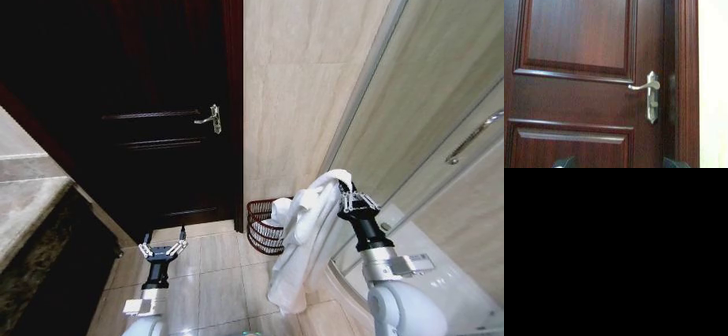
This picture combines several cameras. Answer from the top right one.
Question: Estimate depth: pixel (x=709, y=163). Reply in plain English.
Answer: Approximately 60.4 cm.

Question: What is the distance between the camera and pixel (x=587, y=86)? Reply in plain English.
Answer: Roughly 67.0 cm.

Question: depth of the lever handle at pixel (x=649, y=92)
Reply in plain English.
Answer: Its depth is about 69.8 cm.

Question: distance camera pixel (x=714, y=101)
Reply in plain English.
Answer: Somewhere near 63.7 cm.

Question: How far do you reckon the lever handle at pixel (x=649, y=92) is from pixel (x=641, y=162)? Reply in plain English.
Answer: Close to 19.4 cm.

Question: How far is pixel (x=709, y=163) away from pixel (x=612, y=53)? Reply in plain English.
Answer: Around 43.3 cm, point to point.

